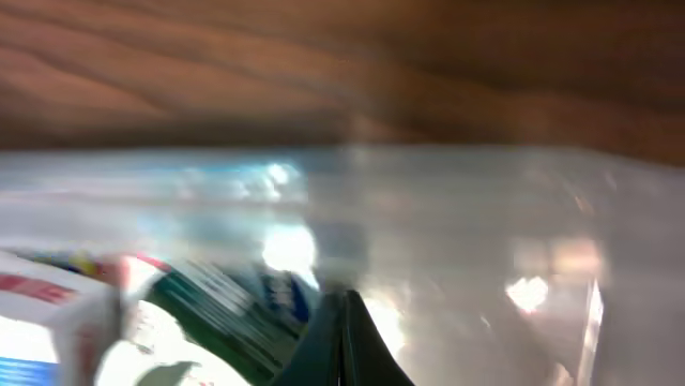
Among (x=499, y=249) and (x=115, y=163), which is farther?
(x=115, y=163)

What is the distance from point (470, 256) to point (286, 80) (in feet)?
0.308

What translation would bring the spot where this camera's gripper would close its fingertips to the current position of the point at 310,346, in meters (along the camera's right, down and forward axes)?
(-0.005, -0.006, -0.031)

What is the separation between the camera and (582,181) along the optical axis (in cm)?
11.5

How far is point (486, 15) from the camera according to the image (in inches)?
4.26

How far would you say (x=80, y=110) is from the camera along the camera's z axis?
0.147 metres

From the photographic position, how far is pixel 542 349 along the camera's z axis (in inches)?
5.23

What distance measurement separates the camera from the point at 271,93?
0.421 feet

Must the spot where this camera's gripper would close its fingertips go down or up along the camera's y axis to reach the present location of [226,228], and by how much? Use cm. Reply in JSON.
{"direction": "up", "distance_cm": 2.2}

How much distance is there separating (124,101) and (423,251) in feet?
0.441

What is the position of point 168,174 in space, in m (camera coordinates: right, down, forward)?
(-0.067, -0.007, 0.136)

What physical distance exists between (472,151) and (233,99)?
0.293 feet

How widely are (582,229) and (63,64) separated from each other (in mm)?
211

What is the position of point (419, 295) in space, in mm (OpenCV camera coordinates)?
(31, 41, 137)

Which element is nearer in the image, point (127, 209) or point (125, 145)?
point (127, 209)

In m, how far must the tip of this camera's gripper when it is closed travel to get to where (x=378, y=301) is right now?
0.040

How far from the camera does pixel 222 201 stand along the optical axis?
126mm

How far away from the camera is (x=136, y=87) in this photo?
0.139 meters

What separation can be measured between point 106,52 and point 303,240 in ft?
0.358

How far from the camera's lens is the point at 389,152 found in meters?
0.125

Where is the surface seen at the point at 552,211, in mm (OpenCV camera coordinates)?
(74, 7, 120)

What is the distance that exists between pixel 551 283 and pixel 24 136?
23.0 centimetres

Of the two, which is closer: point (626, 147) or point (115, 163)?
point (626, 147)

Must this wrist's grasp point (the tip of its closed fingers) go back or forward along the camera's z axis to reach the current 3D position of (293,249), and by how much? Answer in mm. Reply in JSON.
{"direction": "forward", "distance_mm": 29}

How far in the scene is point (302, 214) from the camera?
0.415ft
